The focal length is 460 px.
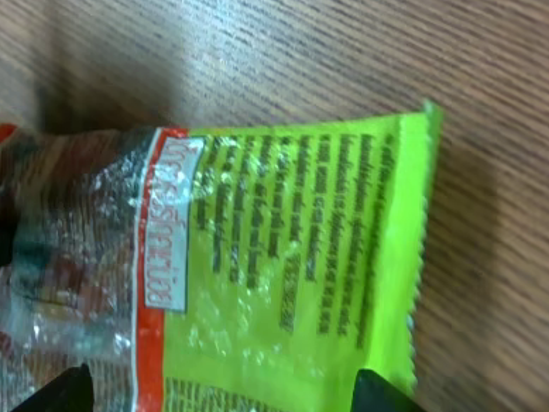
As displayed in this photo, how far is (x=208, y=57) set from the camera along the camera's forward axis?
14.3cm

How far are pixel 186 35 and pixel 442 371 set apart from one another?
0.402ft

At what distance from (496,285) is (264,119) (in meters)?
0.075

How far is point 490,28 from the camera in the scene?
118 mm

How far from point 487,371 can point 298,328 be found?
48 millimetres

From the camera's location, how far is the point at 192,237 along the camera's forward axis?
119 mm

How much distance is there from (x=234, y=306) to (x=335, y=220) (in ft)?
0.110

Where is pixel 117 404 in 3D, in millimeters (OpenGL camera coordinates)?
(-46, -58, -128)

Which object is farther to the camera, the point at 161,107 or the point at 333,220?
the point at 161,107

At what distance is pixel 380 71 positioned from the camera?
4.96 inches

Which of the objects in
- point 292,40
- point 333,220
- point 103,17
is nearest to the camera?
point 333,220

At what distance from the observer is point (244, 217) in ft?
0.376

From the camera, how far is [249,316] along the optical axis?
115mm

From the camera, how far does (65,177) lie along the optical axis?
138 mm

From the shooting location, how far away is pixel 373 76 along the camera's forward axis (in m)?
0.127

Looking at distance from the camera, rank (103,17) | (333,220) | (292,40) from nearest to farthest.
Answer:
(333,220) < (292,40) < (103,17)

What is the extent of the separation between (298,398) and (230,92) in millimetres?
89

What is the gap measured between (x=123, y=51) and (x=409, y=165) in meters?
0.103

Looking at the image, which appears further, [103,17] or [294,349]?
[103,17]

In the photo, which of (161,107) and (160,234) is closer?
(160,234)

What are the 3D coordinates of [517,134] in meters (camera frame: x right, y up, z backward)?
(0.057, 0.017, -0.116)

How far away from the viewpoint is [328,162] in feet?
0.363

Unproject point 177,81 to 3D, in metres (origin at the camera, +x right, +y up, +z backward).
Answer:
(-0.032, 0.040, -0.147)
